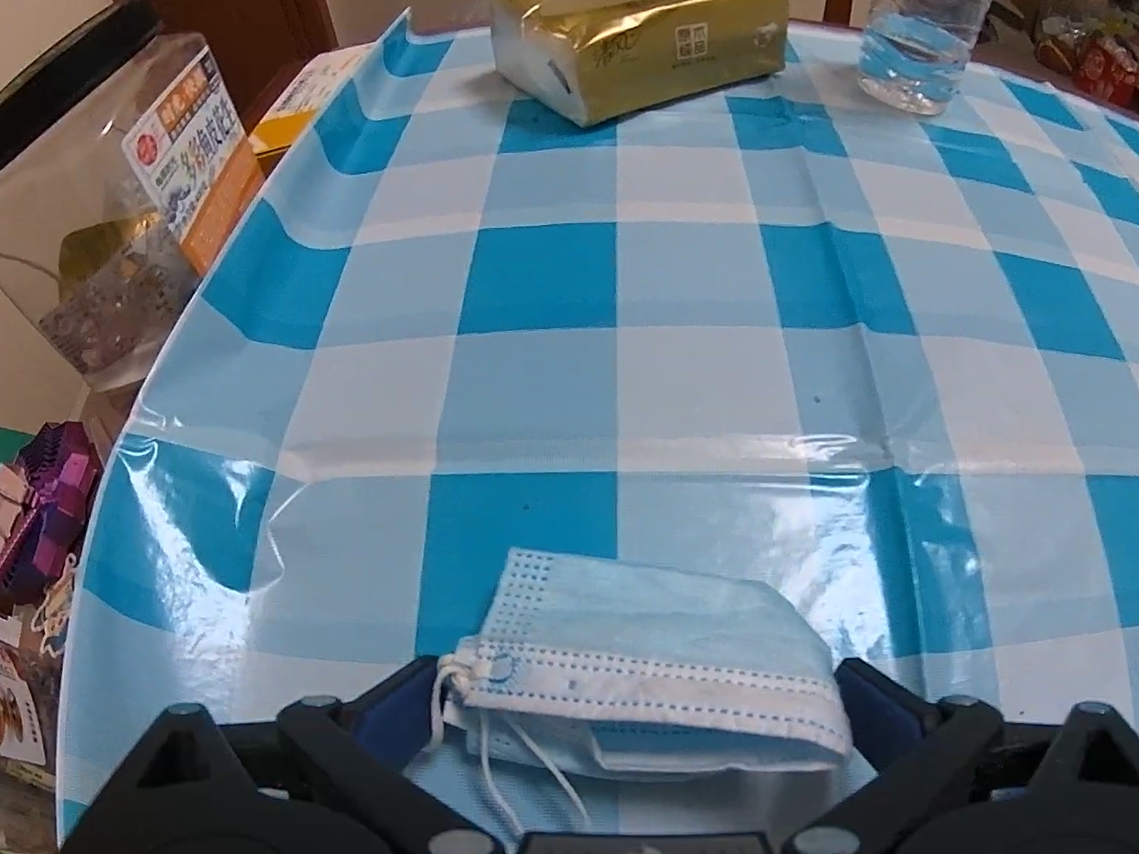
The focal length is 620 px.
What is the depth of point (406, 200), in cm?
22.6
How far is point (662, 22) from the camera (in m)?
0.214
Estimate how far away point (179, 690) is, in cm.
12.7
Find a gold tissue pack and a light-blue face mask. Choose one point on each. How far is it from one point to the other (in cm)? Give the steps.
Gold tissue pack: pixel (611, 37), depth ≈ 20.9 cm
Light-blue face mask: pixel (592, 669), depth ≈ 12.3 cm
Difference across the image ≈ 23.6 cm
Depth difference = 20.9 - 12.3 = 8.6 cm
Straight-line distance = √(difference across the image² + depth difference²) = √(23.6² + 8.6²) = 25.1 cm
